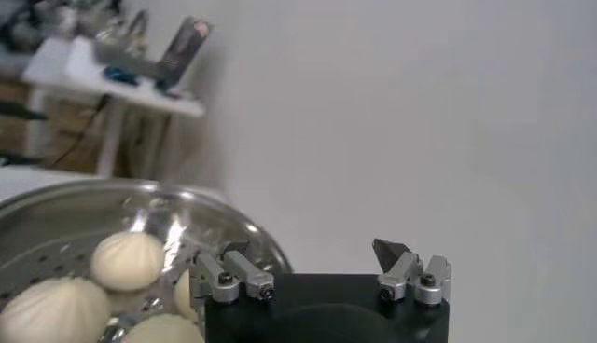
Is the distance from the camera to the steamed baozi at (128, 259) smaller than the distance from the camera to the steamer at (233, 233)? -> yes
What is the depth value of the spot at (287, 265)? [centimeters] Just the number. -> 36.6
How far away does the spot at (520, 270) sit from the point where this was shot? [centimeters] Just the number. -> 34.9
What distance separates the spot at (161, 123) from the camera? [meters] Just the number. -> 1.656
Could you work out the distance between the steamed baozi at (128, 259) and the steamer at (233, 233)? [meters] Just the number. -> 0.142
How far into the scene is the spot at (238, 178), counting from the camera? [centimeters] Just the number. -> 92.7
